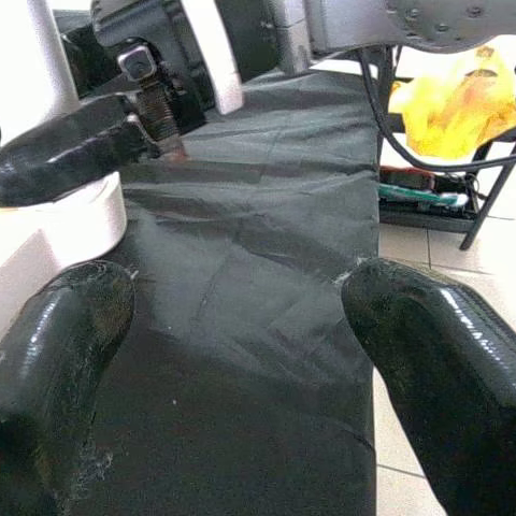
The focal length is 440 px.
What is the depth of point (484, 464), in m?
0.061
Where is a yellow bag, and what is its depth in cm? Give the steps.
Location: (453, 112)
Edge pixels: (444, 74), (476, 148)
Size in pixels = √((476 - 444)² + (148 - 74)²) = 81 px
Physical size ≈ 16.7 cm
Depth = focal length × physical size / size in pixels = 440 × 16.7 / 81 = 90.7 cm
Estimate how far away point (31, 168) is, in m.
0.160
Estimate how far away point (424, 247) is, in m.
1.003
